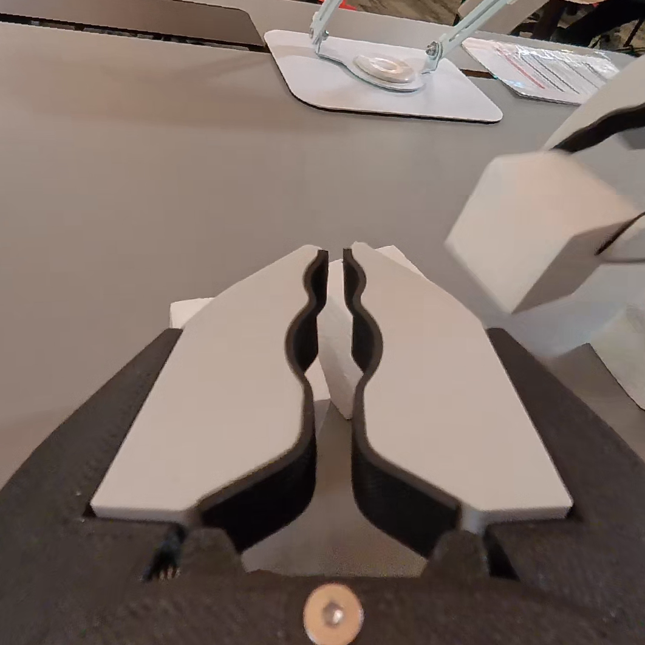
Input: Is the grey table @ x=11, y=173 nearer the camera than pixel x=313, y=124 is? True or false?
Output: true
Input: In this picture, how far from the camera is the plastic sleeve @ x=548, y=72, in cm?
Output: 62.5 centimetres
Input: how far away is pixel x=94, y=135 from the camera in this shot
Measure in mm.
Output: 317 millimetres
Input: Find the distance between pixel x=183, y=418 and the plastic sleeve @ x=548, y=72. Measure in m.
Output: 0.729 metres
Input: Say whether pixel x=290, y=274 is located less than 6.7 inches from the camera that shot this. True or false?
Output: true
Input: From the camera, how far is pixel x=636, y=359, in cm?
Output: 25.7 centimetres
